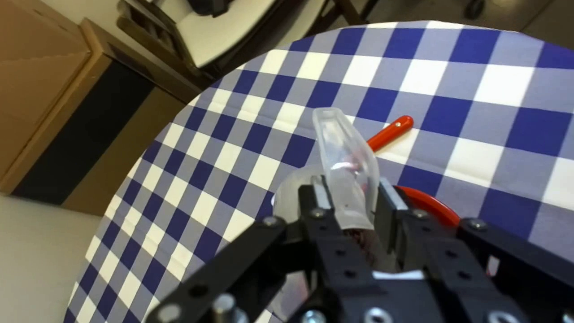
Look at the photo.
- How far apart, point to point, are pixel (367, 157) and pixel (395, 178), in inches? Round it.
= 9
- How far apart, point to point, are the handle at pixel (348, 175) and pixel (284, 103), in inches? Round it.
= 14
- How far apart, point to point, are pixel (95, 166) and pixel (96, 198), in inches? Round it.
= 6
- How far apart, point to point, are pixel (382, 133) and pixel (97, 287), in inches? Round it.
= 23
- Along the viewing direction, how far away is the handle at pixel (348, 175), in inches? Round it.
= 7
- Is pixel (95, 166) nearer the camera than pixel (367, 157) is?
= no
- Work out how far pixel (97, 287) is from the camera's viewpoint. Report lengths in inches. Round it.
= 25
